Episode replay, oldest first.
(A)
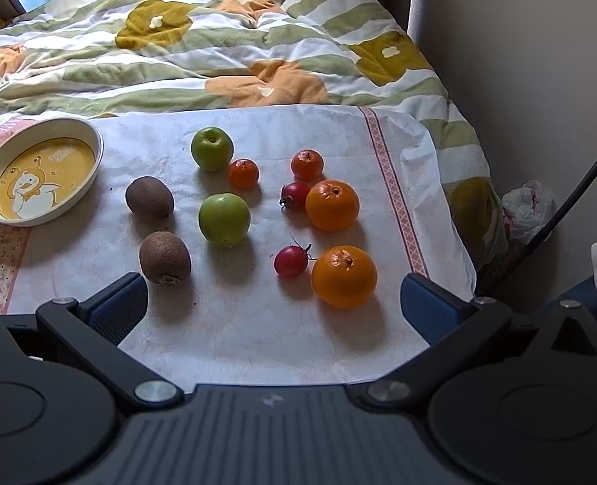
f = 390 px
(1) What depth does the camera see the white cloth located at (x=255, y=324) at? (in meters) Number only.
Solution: 0.380
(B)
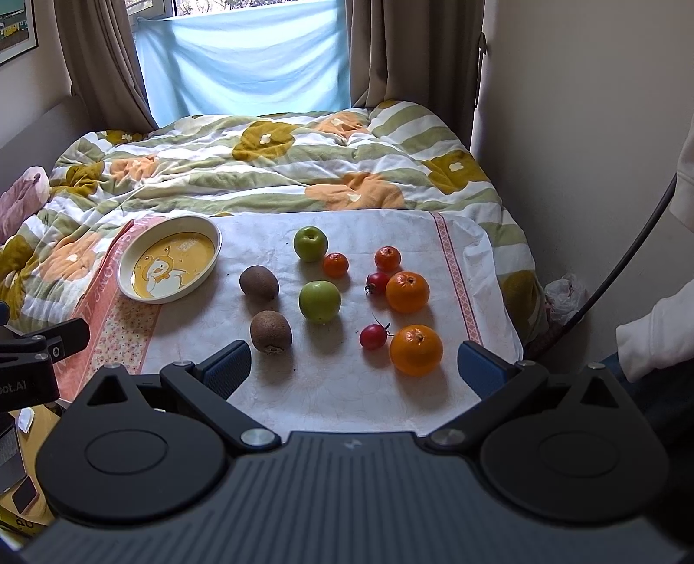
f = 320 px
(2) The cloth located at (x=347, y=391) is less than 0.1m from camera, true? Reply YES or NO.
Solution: NO
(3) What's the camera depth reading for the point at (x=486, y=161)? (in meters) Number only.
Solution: 1.374
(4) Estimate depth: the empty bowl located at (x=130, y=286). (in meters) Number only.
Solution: 0.454
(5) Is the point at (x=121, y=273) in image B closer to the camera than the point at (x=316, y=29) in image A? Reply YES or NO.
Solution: YES
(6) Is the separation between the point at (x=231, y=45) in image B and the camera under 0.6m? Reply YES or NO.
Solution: NO
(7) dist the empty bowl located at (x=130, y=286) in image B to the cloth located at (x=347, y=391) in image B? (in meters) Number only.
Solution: 0.395
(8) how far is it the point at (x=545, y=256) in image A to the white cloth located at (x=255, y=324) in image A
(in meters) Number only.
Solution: 0.803
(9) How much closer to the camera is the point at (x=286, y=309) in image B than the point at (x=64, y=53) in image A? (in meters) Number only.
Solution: 0.501
